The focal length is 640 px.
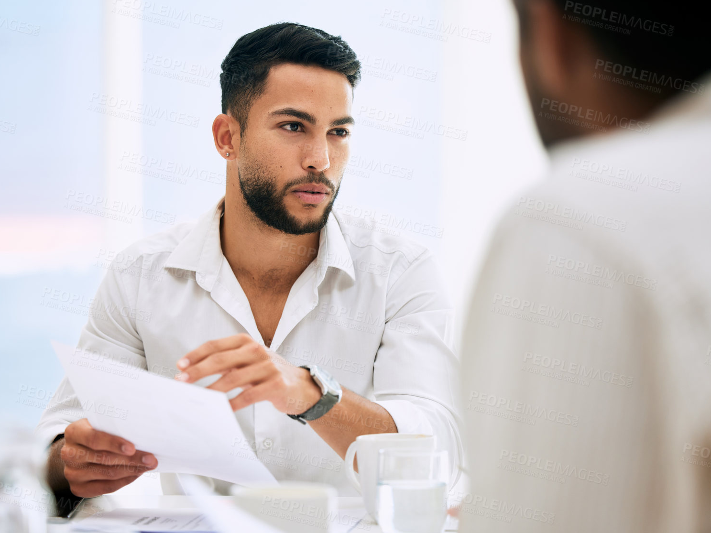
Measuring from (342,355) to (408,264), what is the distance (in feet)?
0.98

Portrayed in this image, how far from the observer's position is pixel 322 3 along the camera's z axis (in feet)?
10.0

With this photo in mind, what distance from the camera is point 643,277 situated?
14.7 inches

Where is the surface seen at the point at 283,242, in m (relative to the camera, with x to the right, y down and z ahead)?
(-0.19, -0.06, 1.70)

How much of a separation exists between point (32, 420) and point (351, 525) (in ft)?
8.07

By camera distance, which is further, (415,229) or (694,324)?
(415,229)

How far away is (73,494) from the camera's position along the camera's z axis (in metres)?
1.11

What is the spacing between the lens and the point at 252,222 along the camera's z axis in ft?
5.67

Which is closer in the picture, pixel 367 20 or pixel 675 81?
pixel 675 81

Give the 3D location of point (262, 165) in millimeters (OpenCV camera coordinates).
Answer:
(-246, -267, 1688)

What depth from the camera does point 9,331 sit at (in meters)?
2.78

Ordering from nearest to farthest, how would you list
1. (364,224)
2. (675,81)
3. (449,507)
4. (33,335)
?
(675,81), (449,507), (364,224), (33,335)

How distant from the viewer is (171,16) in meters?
3.03

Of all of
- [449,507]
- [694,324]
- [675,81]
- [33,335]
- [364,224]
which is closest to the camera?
[694,324]

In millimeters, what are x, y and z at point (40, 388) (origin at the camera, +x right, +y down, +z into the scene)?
(-1406, 547, 2835)

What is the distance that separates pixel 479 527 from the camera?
394 mm

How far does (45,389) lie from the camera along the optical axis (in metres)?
2.85

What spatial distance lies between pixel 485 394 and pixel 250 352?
727 mm

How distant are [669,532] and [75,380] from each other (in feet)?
2.73

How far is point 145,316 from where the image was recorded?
5.11 feet

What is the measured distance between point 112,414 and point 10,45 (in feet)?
8.36

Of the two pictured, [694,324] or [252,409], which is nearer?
[694,324]

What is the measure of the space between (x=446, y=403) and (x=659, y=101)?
107 cm
